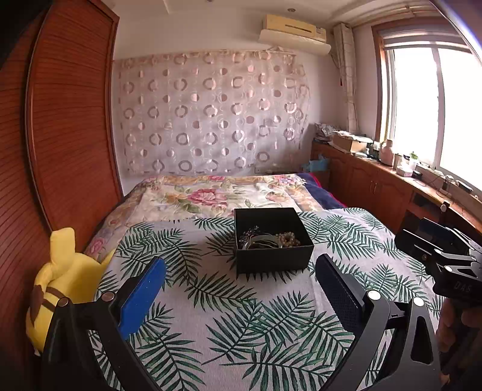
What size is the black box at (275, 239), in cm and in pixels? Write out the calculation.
Real span: about 14.1 cm
Edges: (235, 241), (310, 239)
Span in the image = sqrt((310 - 235)^2 + (241 - 239)^2) = 75 px
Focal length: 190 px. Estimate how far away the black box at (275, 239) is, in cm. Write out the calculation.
Distance from the camera = focal length * real span / span in the image = 190 * 14.1 / 75 = 35.7 cm
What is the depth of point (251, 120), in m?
1.974
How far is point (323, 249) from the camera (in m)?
0.351
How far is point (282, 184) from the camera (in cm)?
142.5
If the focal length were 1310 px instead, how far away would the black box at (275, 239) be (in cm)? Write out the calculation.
Distance from the camera = focal length * real span / span in the image = 1310 * 14.1 / 75 = 246.3 cm
